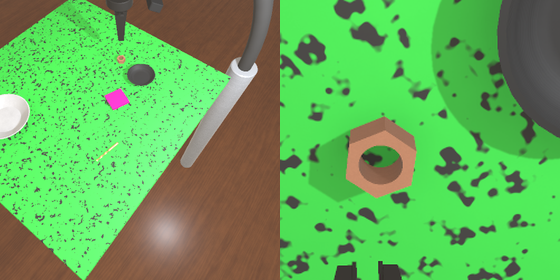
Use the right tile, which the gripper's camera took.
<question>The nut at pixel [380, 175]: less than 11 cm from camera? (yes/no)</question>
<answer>no</answer>
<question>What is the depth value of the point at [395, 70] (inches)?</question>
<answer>I'd estimate 7.8 in.</answer>
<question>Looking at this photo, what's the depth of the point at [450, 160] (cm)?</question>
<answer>Around 21.8 cm.</answer>
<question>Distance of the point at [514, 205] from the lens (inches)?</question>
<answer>9.1 in, roughly.</answer>
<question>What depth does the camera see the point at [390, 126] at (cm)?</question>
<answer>It's roughly 20.1 cm from the lens.</answer>
